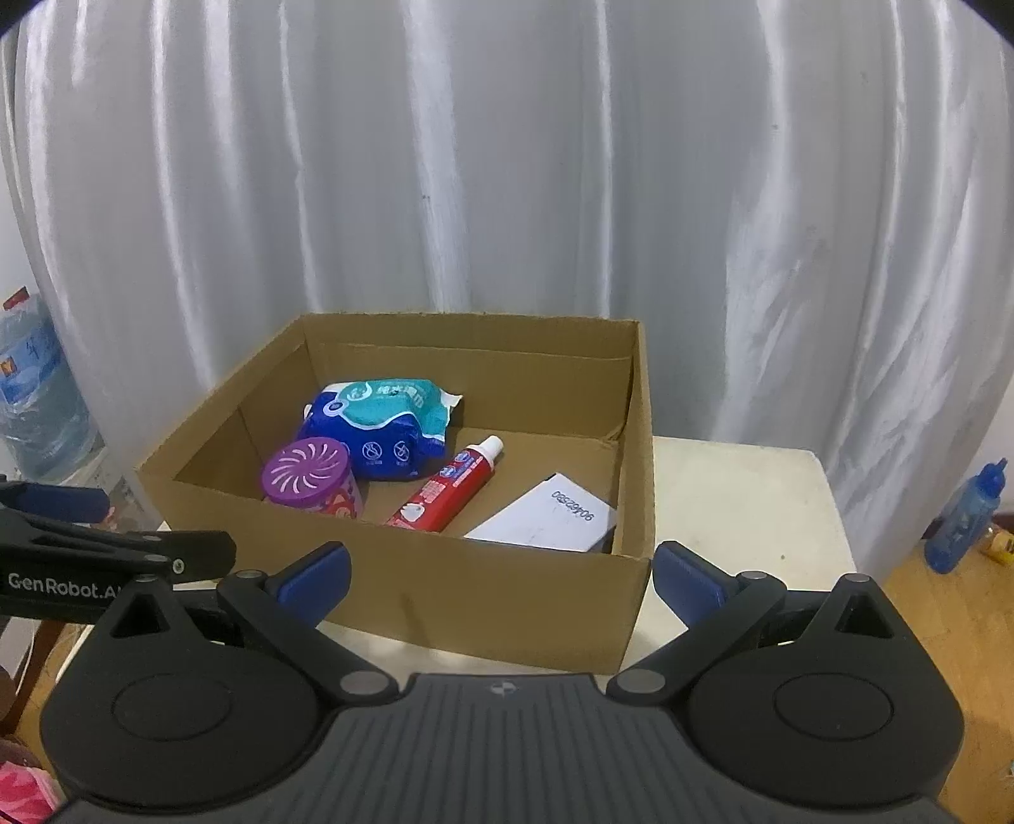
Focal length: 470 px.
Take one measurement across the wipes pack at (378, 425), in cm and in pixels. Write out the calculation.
Actual span ≈ 8.2 cm
Endpoints: (377, 479), (380, 380)
Span in the image = √((380 − 377)² + (479 − 380)²) = 99 px
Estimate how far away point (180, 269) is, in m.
0.464
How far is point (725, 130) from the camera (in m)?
0.359
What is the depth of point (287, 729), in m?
0.044
